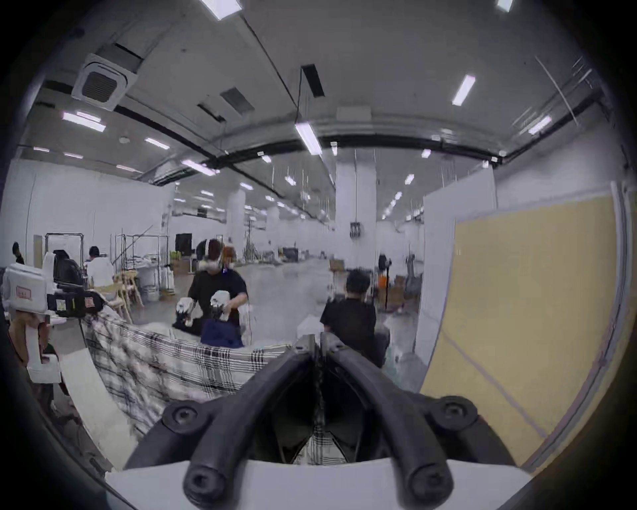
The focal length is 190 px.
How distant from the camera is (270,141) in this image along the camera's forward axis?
4.158m

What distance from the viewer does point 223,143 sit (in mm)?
4586

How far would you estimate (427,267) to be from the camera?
5.775 feet

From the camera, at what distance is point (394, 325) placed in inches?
114.66

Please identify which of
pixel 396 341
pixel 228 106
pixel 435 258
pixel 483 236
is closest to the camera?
pixel 483 236

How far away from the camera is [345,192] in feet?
14.670

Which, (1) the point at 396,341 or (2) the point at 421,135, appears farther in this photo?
(2) the point at 421,135

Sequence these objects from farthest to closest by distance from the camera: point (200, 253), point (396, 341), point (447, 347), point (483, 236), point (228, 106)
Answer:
point (228, 106) → point (396, 341) → point (200, 253) → point (447, 347) → point (483, 236)

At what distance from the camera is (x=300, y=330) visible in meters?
2.378

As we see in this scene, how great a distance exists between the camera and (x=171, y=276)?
4034mm

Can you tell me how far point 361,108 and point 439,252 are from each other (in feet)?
16.180

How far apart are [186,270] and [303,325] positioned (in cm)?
668.8

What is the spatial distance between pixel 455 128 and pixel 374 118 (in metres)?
2.807

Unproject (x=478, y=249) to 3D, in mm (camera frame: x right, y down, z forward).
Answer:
(778, -27, 706)

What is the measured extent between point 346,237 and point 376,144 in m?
2.333

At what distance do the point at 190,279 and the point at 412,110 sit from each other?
30.450 ft

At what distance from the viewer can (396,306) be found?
387.0 centimetres

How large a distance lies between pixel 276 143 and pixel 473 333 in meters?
5.035

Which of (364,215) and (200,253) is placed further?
(364,215)

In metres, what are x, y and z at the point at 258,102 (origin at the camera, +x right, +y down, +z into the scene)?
(-1.716, -4.324, 4.021)

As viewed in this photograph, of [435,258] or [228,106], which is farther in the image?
[228,106]

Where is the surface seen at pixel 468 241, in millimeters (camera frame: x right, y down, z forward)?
(787, -73, 787)

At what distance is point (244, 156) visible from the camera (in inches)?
172.76
